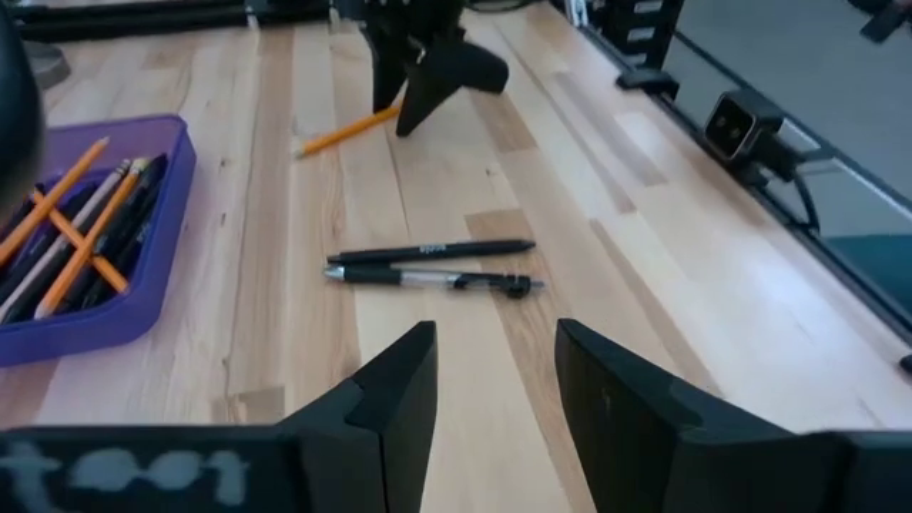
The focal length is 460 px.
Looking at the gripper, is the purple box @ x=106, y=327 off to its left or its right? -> left
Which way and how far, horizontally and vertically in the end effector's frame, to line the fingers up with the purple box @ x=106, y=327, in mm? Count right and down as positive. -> [-210, 68]
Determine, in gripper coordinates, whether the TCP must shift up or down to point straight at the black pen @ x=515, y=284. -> down
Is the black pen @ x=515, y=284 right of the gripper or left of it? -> right
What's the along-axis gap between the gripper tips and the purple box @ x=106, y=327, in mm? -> 133
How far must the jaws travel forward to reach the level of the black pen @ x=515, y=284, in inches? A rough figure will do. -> 7
